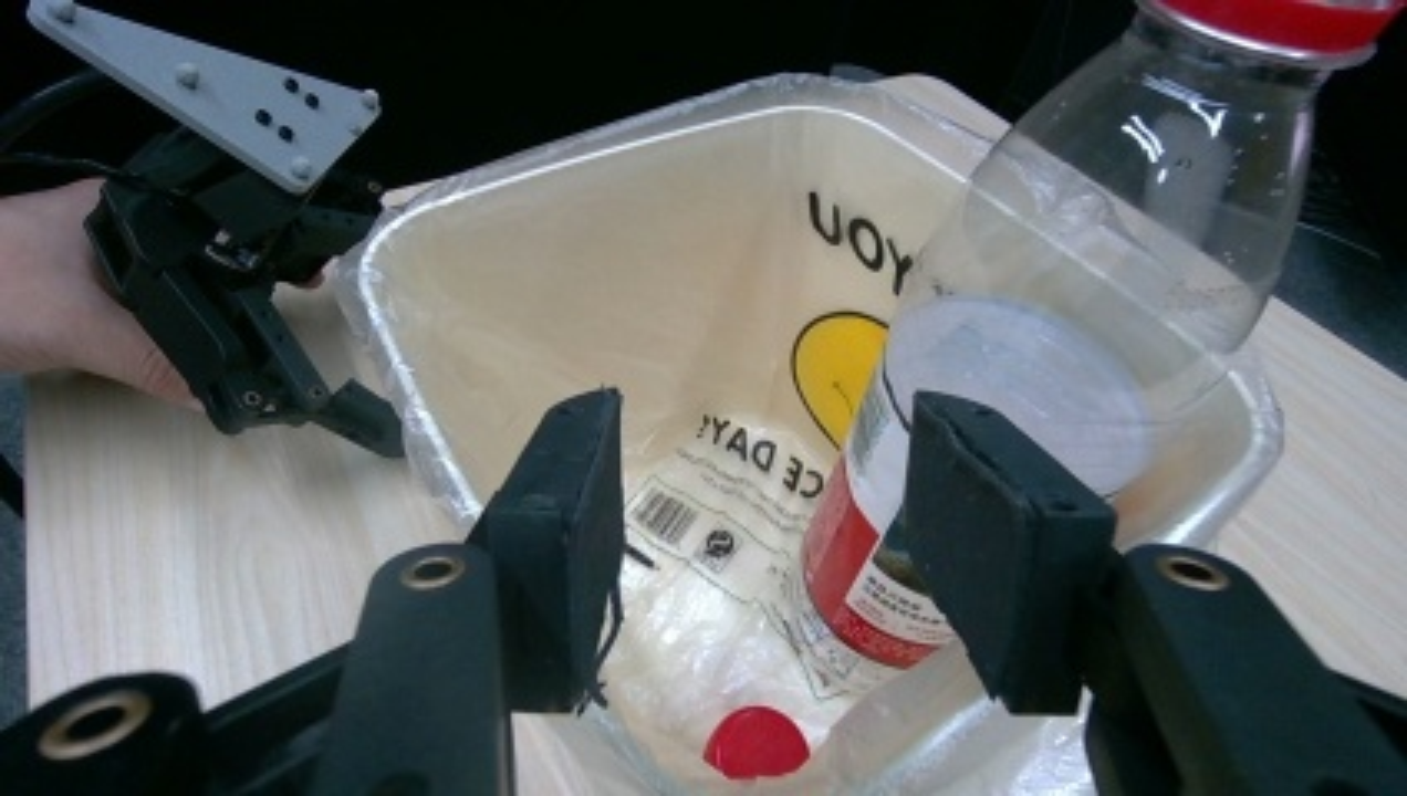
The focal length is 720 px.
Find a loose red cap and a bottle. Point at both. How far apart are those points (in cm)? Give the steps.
Loose red cap: pixel (754, 741), depth ≈ 22.8 cm
Bottle: pixel (1063, 300), depth ≈ 12.6 cm
Offset across the image ≈ 13.4 cm
Depth offset = 22.8 - 12.6 = 10.2 cm
Distance = sqrt(offset across the image^2 + depth offset^2) = sqrt(13.4^2 + 10.2^2) = 16.8 cm
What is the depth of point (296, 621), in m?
0.25
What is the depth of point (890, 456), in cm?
16.6
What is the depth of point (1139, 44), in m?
0.11
